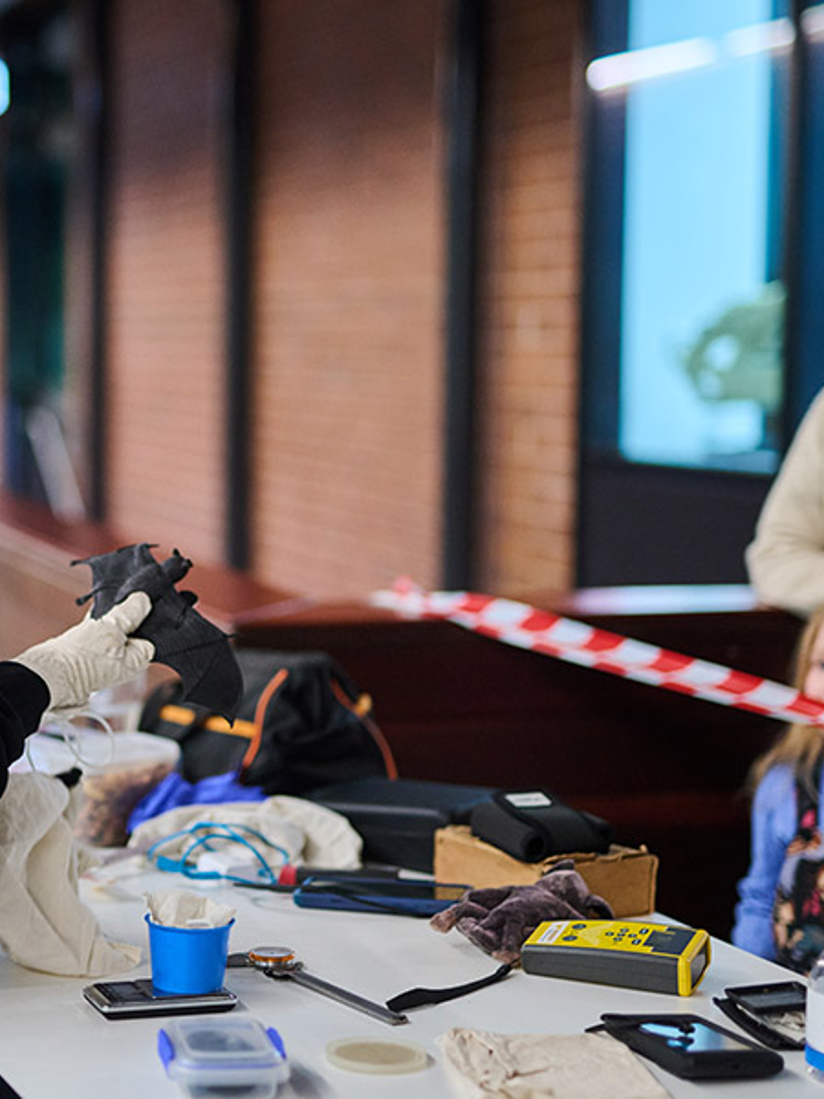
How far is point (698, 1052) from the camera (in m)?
1.644
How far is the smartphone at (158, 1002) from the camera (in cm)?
176.8
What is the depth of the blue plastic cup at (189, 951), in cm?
178.6
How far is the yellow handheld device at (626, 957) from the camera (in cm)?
187.5
